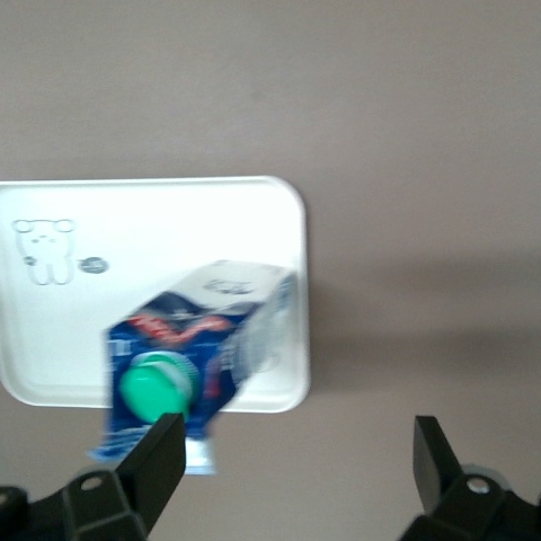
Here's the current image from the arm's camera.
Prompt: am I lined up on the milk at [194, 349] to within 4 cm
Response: nope

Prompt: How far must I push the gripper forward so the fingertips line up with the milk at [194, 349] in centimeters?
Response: 6.6 cm

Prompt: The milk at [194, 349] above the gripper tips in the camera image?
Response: yep

